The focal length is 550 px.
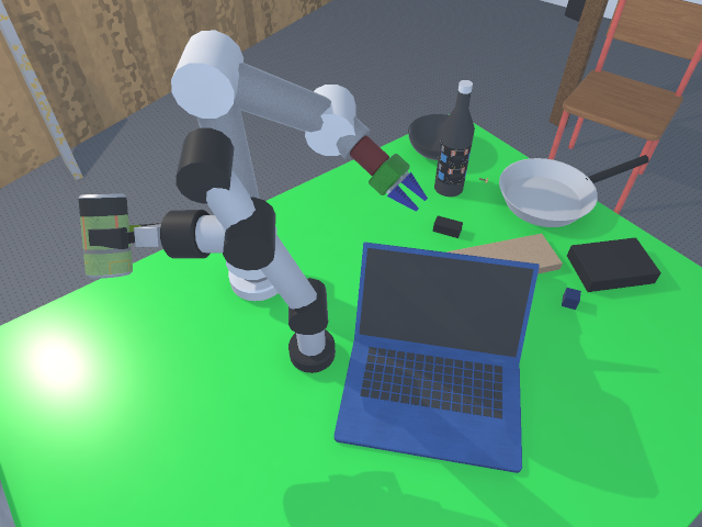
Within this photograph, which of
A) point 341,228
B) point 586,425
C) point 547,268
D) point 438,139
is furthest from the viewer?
point 438,139

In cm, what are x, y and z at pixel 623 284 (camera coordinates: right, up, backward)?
(60.1, -4.7, -121.8)

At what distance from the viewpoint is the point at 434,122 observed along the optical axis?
158.6 cm

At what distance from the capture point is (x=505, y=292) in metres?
1.047

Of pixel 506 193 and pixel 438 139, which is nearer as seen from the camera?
pixel 506 193

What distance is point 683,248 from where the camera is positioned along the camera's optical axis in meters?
2.550

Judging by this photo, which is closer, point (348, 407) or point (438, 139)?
point (348, 407)

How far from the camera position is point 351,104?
1.061m

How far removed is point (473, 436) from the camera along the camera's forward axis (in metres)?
0.984

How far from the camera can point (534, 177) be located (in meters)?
1.477

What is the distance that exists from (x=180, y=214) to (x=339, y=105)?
40.0 centimetres

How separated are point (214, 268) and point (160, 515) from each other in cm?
54.1

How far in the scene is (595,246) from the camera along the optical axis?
1.260 meters

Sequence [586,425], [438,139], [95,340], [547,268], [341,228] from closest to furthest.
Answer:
1. [586,425]
2. [95,340]
3. [547,268]
4. [341,228]
5. [438,139]

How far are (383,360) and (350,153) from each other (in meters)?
0.409

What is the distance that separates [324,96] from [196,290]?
1.671ft

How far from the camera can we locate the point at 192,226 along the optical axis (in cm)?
76.1

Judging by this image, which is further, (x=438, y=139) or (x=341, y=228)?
(x=438, y=139)

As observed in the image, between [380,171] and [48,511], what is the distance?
32.00 inches

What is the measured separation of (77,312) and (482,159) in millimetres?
1088

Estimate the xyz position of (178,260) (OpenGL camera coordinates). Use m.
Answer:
(-0.402, 0.006, -1.285)

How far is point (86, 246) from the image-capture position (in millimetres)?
806

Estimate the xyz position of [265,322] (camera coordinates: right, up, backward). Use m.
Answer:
(-0.180, -0.124, -1.167)
